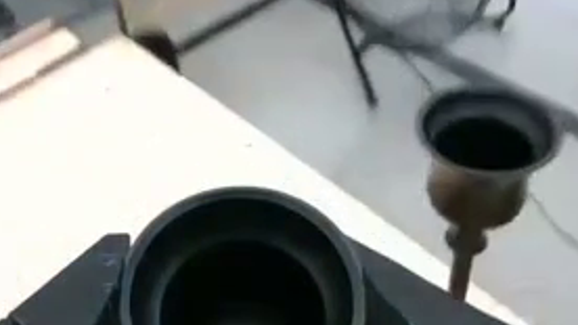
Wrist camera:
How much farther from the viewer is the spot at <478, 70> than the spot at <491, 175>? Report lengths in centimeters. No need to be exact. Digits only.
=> 184
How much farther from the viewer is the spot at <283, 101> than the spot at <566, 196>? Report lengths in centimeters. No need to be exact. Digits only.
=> 27
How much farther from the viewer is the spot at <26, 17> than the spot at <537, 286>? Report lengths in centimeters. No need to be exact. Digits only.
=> 84
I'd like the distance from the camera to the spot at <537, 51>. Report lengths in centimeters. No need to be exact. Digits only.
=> 205
